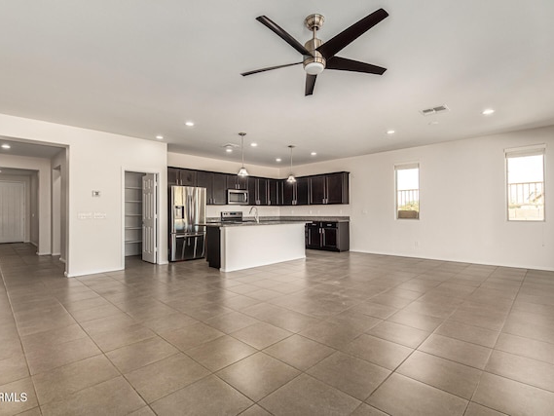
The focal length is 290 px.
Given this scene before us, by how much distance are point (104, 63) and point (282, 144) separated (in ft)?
13.8

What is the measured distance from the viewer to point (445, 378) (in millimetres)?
2027

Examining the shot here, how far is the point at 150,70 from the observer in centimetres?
308

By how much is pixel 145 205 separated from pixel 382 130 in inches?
212

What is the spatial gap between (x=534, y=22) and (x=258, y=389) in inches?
139

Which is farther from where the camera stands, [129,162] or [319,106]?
[129,162]

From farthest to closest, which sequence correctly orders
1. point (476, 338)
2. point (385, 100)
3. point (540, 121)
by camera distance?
point (540, 121)
point (385, 100)
point (476, 338)

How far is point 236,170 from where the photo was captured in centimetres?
894

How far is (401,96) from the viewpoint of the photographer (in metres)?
3.94

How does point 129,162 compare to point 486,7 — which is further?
point 129,162

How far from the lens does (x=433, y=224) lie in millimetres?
6819

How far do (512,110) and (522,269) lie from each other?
309 cm

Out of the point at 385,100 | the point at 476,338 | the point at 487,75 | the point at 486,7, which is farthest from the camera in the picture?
the point at 385,100

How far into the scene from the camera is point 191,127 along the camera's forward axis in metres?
5.17

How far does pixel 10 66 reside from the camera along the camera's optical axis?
9.64 ft

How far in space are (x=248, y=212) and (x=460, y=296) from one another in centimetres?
627

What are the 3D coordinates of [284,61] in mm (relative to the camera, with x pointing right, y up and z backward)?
(78, 1499, -2960)

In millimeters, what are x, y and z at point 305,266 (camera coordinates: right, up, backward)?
(582, -1211, -5994)

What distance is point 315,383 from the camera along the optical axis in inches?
76.7

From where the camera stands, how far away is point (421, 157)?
7.00m

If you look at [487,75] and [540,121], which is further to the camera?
[540,121]

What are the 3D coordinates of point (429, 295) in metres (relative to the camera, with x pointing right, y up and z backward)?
(2.05, -1.17, -3.92)

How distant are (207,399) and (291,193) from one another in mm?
7970
